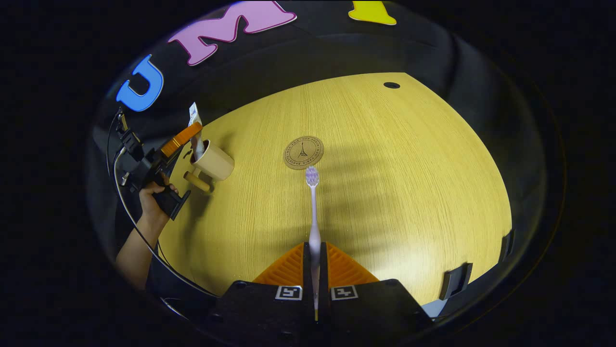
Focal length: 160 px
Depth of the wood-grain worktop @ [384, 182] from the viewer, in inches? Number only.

9.4

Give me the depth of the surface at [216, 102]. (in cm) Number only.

47.5

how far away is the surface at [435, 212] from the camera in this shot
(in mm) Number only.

183

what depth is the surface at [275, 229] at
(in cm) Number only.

25.7

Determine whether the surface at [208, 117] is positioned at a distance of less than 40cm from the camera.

No

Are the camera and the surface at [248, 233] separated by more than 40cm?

No

